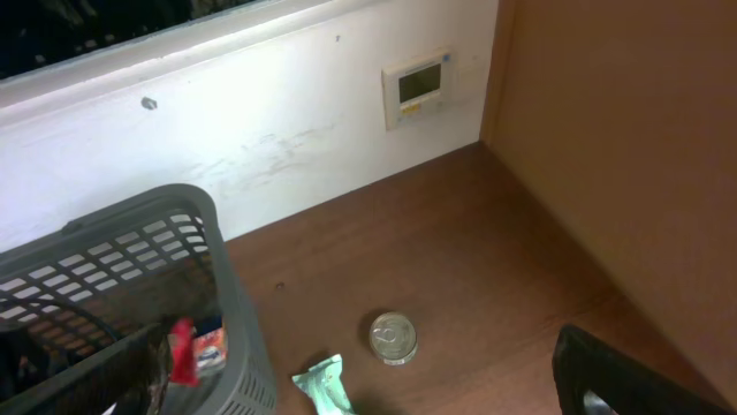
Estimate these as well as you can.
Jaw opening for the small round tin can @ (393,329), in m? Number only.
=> 0.071
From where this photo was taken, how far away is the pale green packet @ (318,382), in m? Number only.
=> 0.537
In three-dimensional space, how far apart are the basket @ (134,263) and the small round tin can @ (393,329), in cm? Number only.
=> 39.4
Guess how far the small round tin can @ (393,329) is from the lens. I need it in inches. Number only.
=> 23.2
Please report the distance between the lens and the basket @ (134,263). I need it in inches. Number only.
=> 20.7
